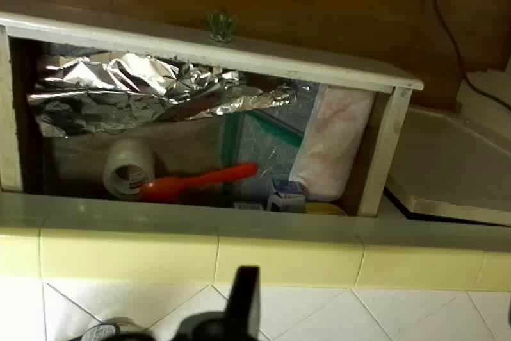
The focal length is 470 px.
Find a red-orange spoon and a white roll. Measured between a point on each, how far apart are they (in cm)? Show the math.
Red-orange spoon: pixel (162, 191), depth ≈ 56.6 cm
White roll: pixel (128, 167), depth ≈ 55.6 cm
Difference in the image plane ≈ 4.6 cm
Depth difference = 56.6 - 55.6 = 1.0 cm
Total distance = √(difference in the image plane² + depth difference²) = √(4.6² + 1.0²) = 4.7 cm
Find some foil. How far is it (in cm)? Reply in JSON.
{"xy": [108, 91], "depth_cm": 51.8}
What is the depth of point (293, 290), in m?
0.51
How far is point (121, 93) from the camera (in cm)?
52.3
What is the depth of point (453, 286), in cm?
56.4
